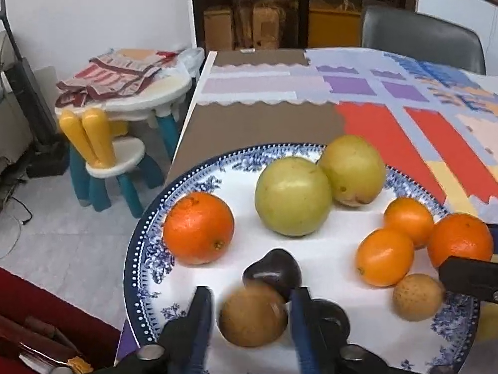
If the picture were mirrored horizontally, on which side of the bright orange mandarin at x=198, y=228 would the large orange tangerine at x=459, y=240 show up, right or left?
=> Left.
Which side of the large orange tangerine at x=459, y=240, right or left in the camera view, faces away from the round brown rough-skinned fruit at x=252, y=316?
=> Right.
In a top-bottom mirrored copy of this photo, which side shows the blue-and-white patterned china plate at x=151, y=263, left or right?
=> Left.
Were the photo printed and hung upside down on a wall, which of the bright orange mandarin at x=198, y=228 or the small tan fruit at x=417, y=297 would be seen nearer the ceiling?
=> The small tan fruit.
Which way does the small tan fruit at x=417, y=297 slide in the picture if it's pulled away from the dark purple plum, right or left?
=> Right.
